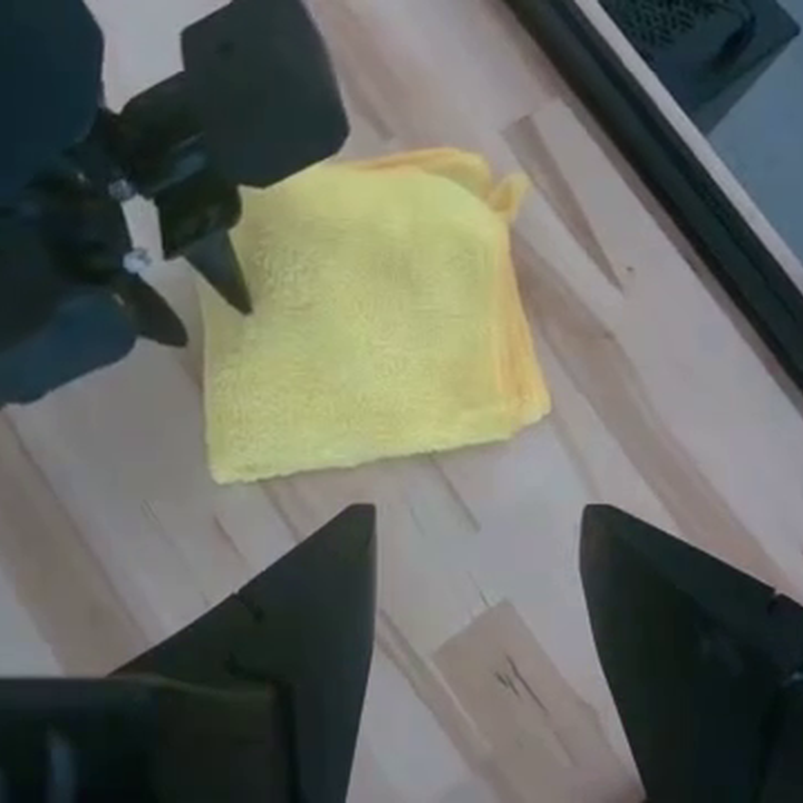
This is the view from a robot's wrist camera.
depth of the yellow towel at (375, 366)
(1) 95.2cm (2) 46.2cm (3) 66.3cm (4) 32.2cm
4

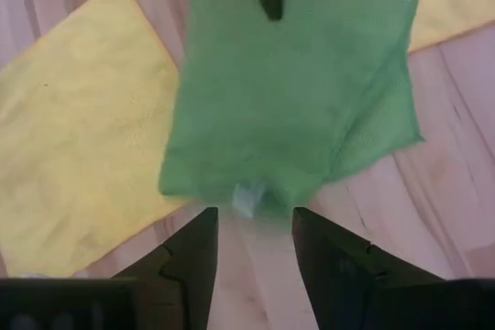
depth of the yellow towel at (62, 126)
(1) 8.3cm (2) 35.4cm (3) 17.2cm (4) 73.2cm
2

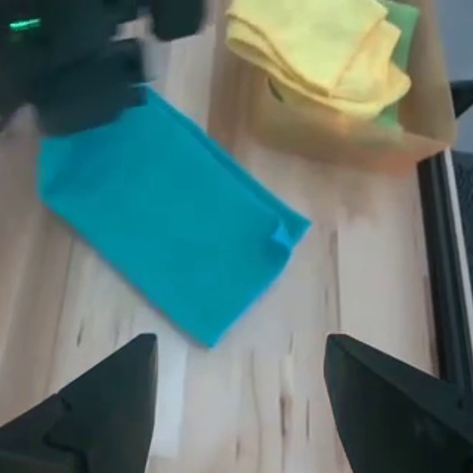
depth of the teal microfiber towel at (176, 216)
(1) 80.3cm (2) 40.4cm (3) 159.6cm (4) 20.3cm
2

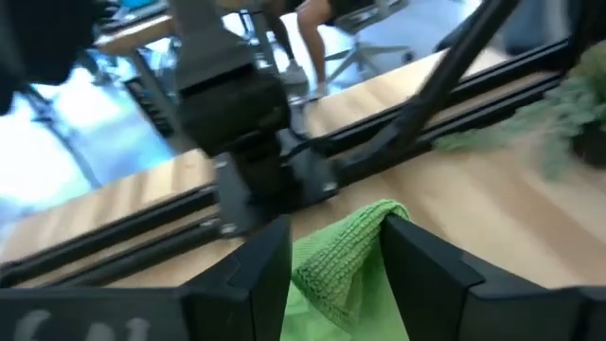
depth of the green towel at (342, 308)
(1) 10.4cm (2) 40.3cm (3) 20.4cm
1

